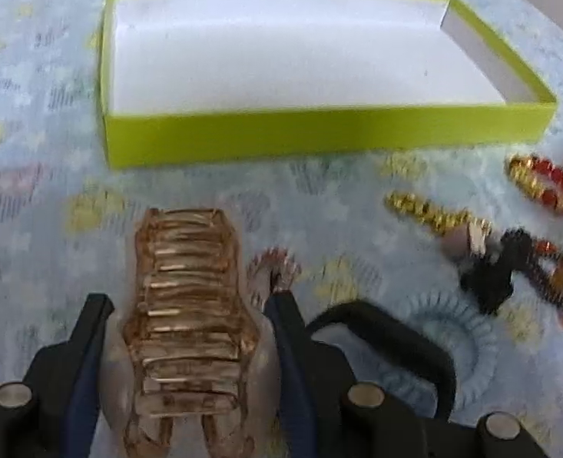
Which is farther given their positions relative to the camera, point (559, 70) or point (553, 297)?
point (559, 70)

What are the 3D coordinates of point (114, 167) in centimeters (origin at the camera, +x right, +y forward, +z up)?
(-8.0, 21.6, 2.9)

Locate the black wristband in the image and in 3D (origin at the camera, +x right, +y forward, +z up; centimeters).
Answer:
(387, 338), at (3.8, 15.9, -3.8)

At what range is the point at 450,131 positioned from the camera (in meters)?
0.255

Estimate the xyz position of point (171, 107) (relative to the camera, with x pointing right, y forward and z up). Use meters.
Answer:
(-0.060, 0.251, 0.067)

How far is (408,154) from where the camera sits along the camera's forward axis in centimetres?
25.6

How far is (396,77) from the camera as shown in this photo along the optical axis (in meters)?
0.301

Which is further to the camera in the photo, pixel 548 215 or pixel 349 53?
pixel 349 53

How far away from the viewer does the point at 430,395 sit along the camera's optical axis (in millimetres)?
172

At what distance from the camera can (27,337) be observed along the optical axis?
15.8 centimetres

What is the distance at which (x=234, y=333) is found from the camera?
0.329 feet

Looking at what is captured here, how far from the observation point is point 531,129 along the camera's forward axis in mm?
274

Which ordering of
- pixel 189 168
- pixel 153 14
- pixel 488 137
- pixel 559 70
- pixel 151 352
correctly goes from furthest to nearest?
pixel 559 70 → pixel 153 14 → pixel 488 137 → pixel 189 168 → pixel 151 352

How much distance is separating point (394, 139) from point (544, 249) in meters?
0.101

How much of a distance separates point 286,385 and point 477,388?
0.382 ft

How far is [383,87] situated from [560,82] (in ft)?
0.655

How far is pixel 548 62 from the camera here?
375mm

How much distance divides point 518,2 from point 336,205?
0.431 metres
